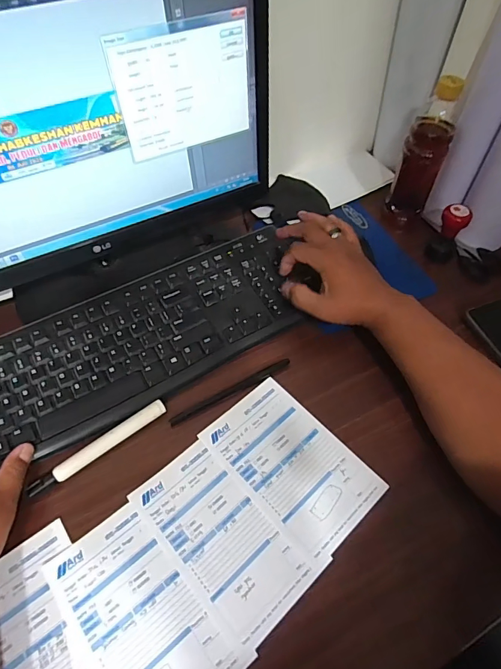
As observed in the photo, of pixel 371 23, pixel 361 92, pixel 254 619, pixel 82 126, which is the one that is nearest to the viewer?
pixel 254 619

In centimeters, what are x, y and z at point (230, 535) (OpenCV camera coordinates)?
(-1.8, 18.2, 37.1)

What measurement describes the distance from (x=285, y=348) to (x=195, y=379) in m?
0.11

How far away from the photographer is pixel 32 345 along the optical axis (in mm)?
454

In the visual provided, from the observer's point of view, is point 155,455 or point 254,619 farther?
point 155,455

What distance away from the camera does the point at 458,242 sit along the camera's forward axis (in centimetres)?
58.7

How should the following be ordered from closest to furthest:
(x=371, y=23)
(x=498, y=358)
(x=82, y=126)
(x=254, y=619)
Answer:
(x=254, y=619) < (x=82, y=126) < (x=498, y=358) < (x=371, y=23)

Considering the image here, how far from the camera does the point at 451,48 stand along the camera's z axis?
52.8 centimetres

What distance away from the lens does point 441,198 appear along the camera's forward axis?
0.59 metres

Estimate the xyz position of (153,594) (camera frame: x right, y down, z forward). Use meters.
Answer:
(-0.082, 0.218, 0.345)

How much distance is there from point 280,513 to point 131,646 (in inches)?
6.15

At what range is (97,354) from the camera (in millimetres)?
453

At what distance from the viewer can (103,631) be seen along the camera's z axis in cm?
33.0

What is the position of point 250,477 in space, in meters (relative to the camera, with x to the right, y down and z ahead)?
(0.000, 0.139, 0.400)

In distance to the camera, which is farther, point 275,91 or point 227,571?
point 275,91

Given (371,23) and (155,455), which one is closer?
(155,455)

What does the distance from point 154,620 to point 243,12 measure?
53.3 centimetres

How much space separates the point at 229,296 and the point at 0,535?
1.057 feet

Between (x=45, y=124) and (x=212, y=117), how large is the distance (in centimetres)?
16.1

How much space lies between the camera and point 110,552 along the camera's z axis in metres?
0.36

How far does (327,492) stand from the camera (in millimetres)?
392

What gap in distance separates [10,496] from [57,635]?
0.382 feet

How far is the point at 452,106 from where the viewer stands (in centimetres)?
52.2
